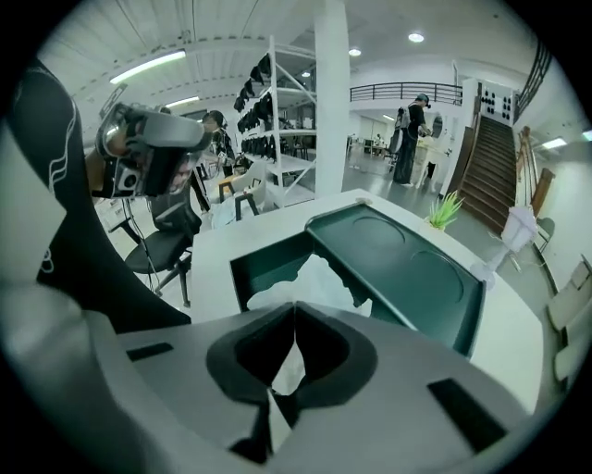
So how far away from us is the spot at (415,184) in this picture, in meters?
approx. 2.02 meters
The box at (269,259) — depth, in meters?
approx. 0.21 meters
Estimate the camera's range to the spot at (388,277). (in meters)
approx. 0.13 meters
Camera distance of the spot at (254,150), in meters?
approx. 1.77 meters
The spot at (222,198) — depth, in meters?
approx. 1.19 meters
